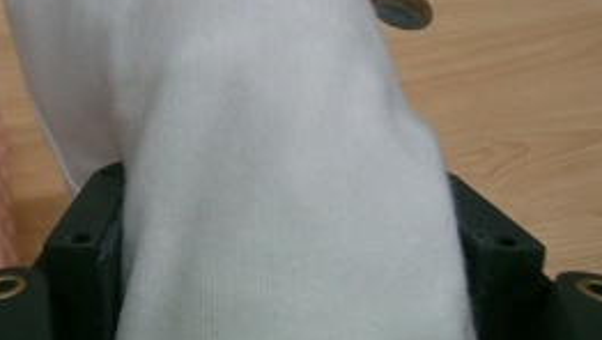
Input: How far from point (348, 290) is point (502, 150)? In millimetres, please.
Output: 296 mm
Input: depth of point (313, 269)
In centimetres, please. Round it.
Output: 6 cm
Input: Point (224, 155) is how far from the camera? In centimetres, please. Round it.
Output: 6 cm
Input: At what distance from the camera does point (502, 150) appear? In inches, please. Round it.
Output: 13 in
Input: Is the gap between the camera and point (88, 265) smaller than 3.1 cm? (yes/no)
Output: no
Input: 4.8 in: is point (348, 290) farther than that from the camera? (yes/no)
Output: no
